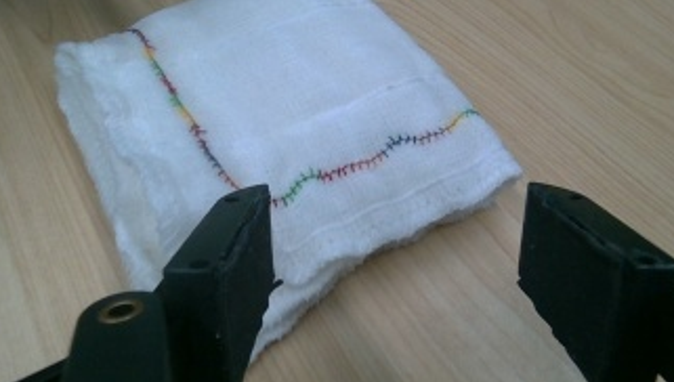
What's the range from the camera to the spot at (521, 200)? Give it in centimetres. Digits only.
17.8

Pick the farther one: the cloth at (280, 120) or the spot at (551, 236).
cloth at (280, 120)

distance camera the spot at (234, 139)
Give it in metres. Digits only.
0.162

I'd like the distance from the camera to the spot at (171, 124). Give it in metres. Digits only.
0.164

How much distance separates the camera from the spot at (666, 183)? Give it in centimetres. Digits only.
18.4

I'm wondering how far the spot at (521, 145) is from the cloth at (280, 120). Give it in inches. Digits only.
4.1

